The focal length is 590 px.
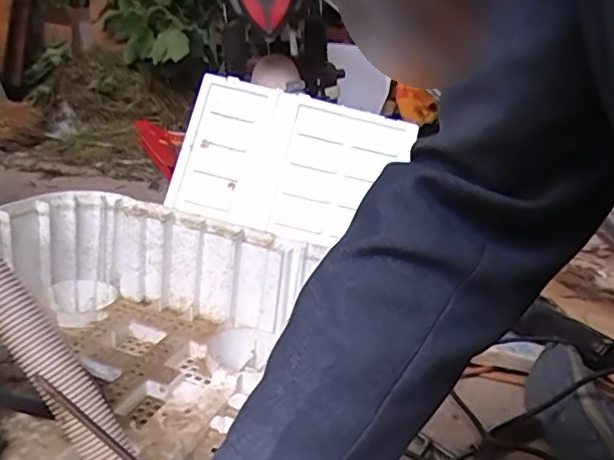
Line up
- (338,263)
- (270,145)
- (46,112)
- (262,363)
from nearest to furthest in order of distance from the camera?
(338,263), (262,363), (270,145), (46,112)

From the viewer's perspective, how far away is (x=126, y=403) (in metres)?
0.60

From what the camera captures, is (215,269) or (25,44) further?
(25,44)

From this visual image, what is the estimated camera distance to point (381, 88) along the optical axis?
2040mm

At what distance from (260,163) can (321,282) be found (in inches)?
22.73

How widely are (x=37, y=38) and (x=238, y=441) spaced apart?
5.579 ft

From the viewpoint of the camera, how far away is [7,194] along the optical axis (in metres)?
1.29

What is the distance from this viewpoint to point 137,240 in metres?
0.79

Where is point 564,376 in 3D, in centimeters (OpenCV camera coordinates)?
(33.2, 18.9, 75.7)

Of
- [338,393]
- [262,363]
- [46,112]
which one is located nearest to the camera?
[338,393]

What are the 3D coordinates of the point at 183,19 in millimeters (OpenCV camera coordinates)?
(-372, -634, 1767)

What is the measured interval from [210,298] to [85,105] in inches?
43.20

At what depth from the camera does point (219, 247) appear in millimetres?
761

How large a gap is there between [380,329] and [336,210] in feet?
1.89

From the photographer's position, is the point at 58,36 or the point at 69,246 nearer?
the point at 69,246

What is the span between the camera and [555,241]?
1.135ft

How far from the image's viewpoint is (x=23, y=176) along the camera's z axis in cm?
135.9

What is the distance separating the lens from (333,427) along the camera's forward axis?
0.31 meters

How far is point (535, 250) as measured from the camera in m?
0.34

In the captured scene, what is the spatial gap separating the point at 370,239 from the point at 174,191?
595 mm

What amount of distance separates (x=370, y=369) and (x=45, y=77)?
5.350ft

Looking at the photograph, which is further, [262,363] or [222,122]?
[222,122]

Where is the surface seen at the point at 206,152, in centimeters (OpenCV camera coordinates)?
(-15.5, -12.0, 90.6)
